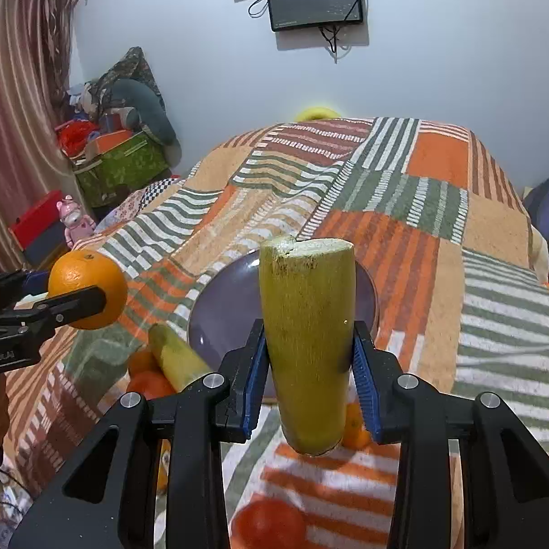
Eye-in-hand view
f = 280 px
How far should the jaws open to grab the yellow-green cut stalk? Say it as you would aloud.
three centimetres
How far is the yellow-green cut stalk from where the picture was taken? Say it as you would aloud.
ten centimetres
